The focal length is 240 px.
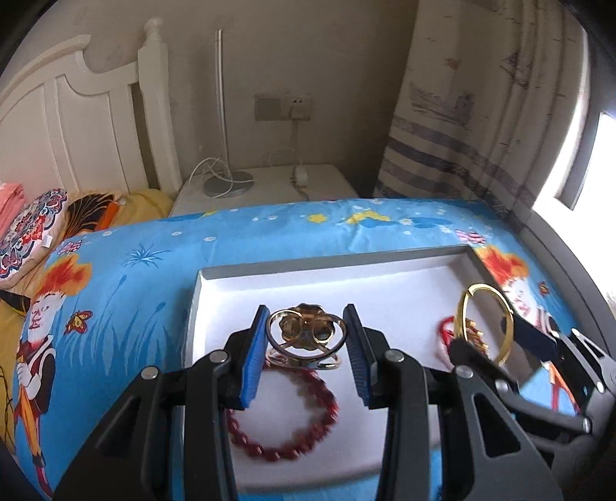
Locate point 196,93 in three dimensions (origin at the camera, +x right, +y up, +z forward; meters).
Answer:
(-0.328, 0.476, 0.529)

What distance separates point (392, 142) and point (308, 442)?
2.044 ft

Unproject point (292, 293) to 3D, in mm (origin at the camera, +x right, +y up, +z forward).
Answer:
(-13, -35, 211)

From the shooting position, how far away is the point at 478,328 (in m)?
0.186

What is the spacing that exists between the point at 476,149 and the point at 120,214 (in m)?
0.946

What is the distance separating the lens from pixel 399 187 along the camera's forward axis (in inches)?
21.33

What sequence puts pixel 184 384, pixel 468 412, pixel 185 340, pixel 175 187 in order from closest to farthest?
pixel 468 412 < pixel 184 384 < pixel 185 340 < pixel 175 187

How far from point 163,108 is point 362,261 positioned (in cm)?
67.3

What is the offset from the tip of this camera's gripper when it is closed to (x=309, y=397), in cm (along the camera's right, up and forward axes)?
(0.2, -6.5, 1.4)

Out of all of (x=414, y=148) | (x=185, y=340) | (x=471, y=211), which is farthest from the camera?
(x=414, y=148)

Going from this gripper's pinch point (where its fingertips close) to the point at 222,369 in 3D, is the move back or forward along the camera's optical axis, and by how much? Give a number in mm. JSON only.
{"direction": "back", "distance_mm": 60}

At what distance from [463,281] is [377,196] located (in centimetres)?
43.0

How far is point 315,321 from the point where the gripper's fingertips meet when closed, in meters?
0.006

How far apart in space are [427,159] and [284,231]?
0.424m

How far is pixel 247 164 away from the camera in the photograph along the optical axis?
73.2 cm

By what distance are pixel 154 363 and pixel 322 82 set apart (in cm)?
77.6

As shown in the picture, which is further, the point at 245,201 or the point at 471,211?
the point at 245,201

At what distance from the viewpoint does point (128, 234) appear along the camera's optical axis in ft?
0.818

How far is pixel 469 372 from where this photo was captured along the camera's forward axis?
0.060 metres

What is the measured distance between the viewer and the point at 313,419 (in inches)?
5.21

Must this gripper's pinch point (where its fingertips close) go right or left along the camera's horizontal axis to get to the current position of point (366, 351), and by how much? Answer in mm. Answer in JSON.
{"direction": "right", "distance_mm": 22}

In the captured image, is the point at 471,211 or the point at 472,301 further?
the point at 471,211

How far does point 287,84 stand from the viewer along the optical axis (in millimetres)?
580

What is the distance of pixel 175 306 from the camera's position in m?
0.191

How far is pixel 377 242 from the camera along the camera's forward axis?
0.892 ft

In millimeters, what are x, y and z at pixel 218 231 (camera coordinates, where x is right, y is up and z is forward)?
(-102, 26, 263)

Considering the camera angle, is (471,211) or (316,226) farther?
(471,211)
